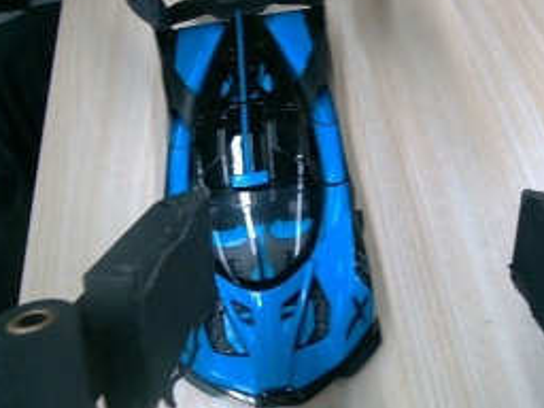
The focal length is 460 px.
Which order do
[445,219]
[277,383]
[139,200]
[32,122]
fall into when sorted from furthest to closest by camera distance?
[32,122]
[139,200]
[445,219]
[277,383]

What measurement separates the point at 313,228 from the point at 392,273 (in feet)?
0.120

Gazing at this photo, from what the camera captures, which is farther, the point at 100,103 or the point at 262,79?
the point at 100,103

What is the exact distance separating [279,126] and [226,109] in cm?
2.0

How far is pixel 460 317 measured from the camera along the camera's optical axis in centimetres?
15.1

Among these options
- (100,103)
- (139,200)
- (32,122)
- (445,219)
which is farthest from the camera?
(32,122)

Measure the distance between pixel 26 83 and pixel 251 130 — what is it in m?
0.229

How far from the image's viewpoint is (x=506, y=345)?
0.476ft

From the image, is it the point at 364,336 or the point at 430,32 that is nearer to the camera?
the point at 364,336

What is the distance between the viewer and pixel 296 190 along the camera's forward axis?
0.499 feet

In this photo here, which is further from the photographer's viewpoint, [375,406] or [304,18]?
[304,18]

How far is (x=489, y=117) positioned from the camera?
180 millimetres

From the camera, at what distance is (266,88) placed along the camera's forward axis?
16.7cm

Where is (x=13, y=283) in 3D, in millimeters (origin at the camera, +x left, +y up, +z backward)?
(123, -38, -236)

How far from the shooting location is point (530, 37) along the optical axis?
19.2cm

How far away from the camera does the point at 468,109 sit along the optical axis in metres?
0.183

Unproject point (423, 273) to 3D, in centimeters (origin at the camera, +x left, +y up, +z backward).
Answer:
(-5.4, -2.4, -15.9)

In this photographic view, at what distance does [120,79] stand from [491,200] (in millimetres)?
171

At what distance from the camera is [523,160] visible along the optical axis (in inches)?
6.68

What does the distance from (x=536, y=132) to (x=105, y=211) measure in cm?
17.5

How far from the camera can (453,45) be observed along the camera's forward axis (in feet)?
0.648

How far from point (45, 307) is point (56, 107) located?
0.565 ft

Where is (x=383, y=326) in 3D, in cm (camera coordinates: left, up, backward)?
(-3.8, -4.1, -15.5)
